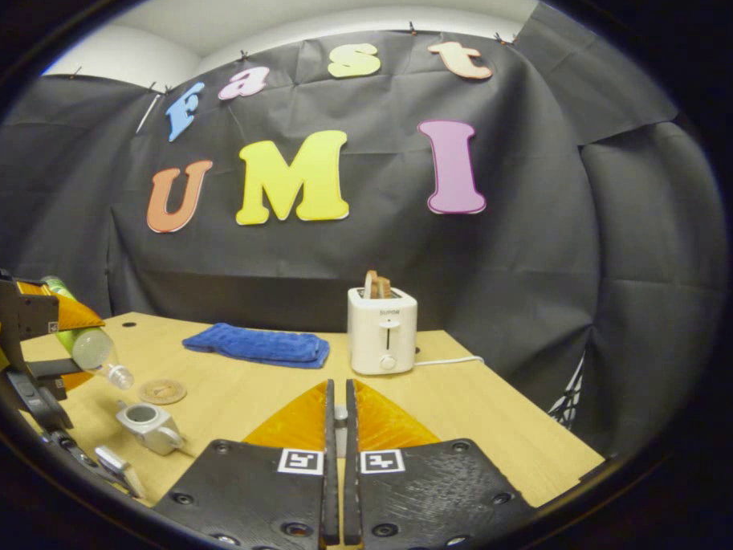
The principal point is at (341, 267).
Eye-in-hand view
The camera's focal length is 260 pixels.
**I need the 3D location of the toaster in the camera's coordinate frame (x right, y down, z forward). What is it in metres?**
(0.067, 0.101, 0.438)

